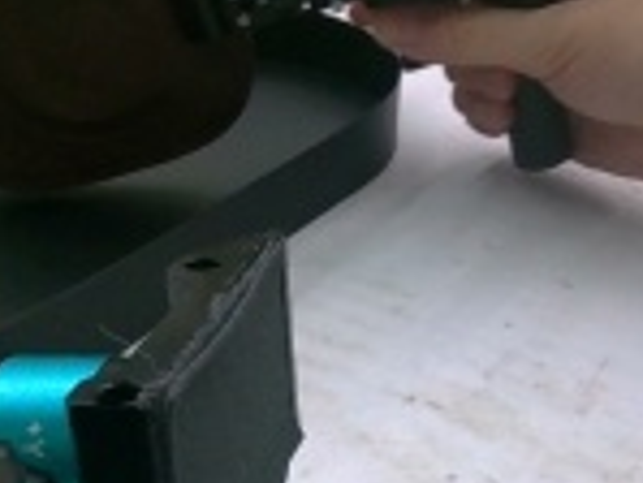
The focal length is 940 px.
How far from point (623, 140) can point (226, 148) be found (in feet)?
0.517

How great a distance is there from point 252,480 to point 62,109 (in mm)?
247

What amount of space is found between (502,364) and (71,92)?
0.535 feet

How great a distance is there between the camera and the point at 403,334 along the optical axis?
28.8 centimetres

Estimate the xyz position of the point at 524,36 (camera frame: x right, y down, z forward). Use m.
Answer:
(0.067, -0.067, 0.304)

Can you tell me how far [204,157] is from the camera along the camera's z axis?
1.257 feet

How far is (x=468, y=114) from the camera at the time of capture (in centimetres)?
34.8

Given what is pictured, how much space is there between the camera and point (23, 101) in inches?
12.61

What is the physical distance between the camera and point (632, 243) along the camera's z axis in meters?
0.331

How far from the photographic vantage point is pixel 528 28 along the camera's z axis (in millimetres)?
304

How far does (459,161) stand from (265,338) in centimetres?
29.2

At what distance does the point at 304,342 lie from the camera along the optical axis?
0.285 metres

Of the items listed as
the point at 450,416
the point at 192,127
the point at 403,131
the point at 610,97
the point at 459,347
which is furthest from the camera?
the point at 403,131

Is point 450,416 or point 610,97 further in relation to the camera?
point 610,97

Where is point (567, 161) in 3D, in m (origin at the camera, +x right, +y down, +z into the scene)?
(0.103, -0.034, 0.385)

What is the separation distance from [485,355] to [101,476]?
21.2cm

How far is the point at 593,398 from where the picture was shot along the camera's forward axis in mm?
261

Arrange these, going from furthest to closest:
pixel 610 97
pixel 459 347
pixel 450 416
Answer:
pixel 610 97
pixel 459 347
pixel 450 416

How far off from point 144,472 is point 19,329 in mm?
181

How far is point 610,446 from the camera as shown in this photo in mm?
244

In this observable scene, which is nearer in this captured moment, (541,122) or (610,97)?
(610,97)

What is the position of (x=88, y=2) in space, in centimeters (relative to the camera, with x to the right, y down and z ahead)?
(-7.0, -7.4, 31.2)
